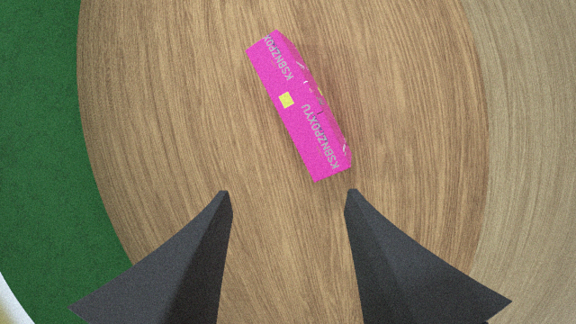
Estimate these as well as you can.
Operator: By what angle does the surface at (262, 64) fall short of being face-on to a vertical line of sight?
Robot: 0°
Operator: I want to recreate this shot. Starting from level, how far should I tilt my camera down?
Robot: 66°
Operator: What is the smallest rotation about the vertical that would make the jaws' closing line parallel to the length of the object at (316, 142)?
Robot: 62°
